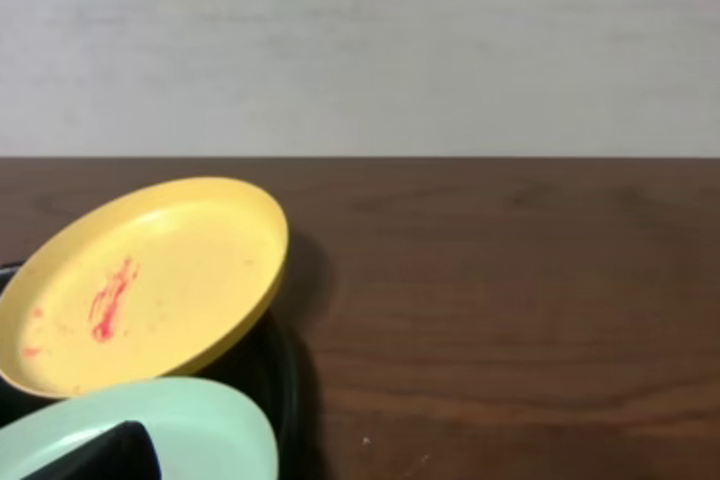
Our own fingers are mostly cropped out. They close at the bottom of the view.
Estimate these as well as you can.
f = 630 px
What distance lies between the yellow plate at pixel <145, 276> and the tips of the gripper, in m? Digits only.
0.367
